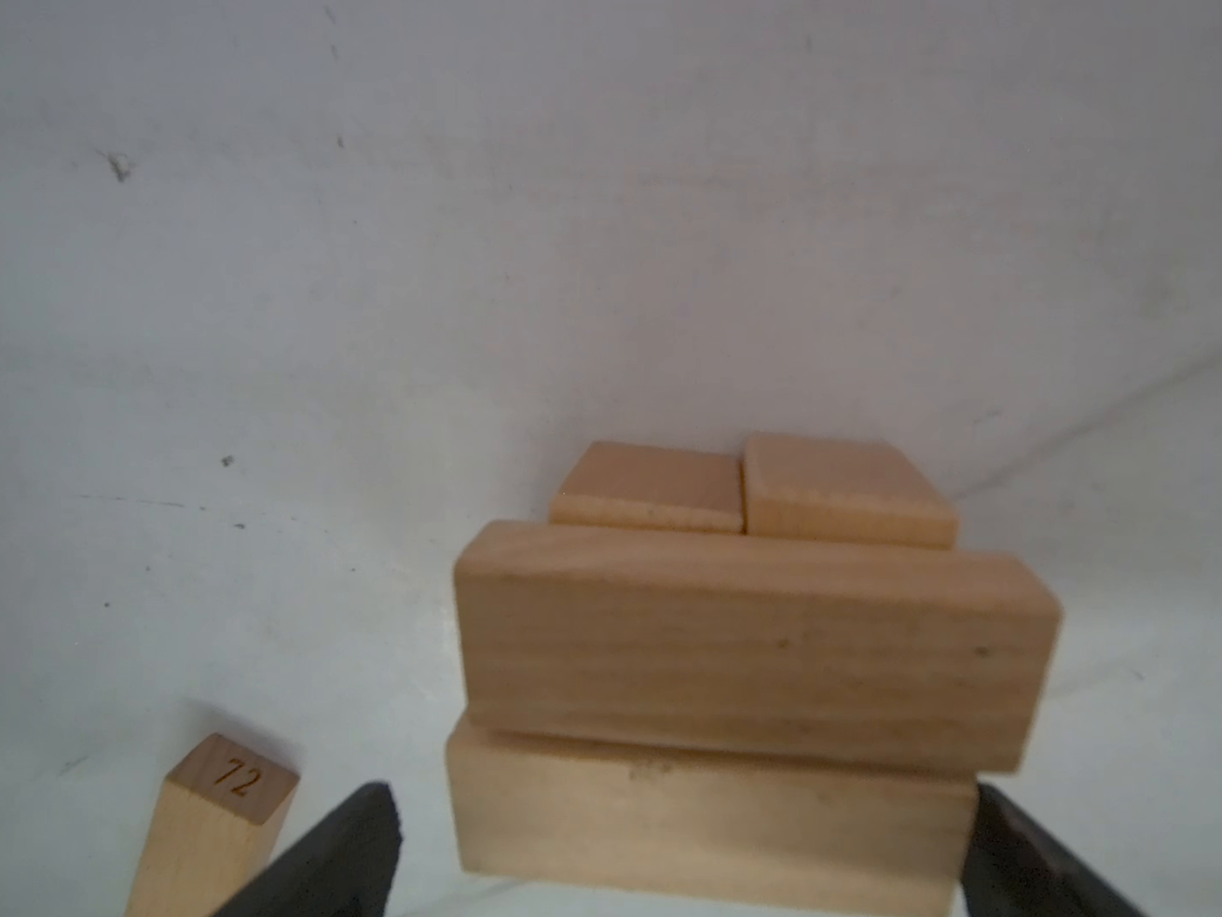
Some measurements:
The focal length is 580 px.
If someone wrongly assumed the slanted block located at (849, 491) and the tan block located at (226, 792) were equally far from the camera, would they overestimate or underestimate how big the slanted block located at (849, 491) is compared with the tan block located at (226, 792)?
overestimate
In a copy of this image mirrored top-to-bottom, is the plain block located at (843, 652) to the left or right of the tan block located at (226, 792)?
right
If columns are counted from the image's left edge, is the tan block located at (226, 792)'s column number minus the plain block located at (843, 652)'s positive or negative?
negative
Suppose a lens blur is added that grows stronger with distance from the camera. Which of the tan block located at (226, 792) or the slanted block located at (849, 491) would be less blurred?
the slanted block
